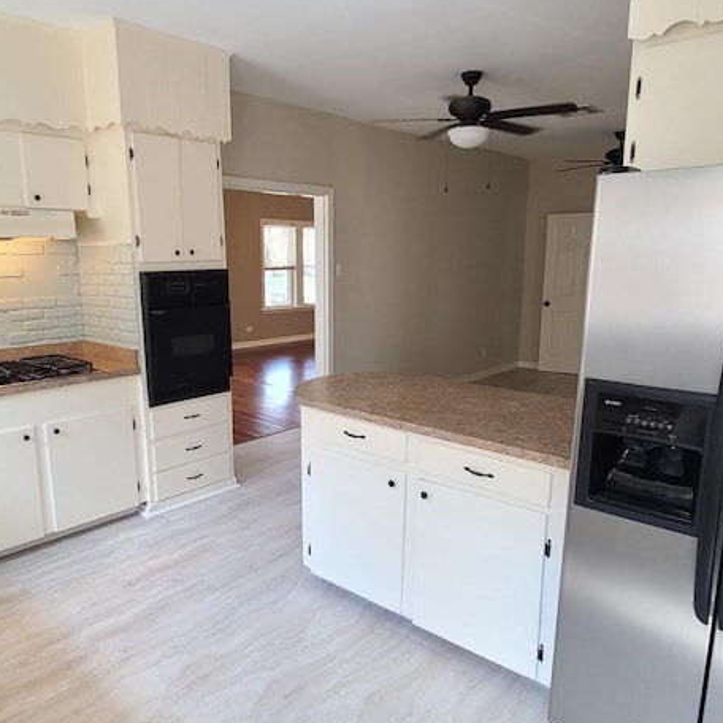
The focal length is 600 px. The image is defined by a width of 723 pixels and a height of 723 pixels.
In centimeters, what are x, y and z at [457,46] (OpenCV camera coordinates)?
(53, -178, 349)

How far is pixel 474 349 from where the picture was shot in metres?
7.48

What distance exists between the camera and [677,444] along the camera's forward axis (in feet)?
5.17

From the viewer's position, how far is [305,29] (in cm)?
318

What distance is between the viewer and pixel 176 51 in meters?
3.29

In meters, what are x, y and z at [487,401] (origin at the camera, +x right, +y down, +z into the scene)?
(0.51, 0.17, 2.50)

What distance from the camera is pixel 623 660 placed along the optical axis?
5.68 feet

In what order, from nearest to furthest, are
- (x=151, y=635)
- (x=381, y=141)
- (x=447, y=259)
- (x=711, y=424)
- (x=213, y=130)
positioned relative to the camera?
(x=711, y=424) < (x=151, y=635) < (x=213, y=130) < (x=381, y=141) < (x=447, y=259)

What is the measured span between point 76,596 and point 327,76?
3.42m

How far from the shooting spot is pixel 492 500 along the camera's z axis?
6.90ft

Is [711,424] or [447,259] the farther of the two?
[447,259]

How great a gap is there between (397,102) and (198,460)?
308 cm

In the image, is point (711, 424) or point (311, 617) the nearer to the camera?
point (711, 424)

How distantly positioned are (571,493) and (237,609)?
1.61m

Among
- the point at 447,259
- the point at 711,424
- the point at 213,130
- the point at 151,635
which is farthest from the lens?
the point at 447,259

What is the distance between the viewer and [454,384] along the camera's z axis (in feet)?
9.12

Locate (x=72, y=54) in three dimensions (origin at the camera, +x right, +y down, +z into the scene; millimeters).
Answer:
(-1568, -1657, 3202)

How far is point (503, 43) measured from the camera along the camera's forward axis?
347 cm

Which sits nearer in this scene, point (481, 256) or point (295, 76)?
point (295, 76)

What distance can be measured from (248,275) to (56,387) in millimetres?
6713

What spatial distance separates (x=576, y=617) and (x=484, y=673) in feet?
2.17

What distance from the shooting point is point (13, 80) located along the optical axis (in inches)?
118

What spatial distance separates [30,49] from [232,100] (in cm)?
151
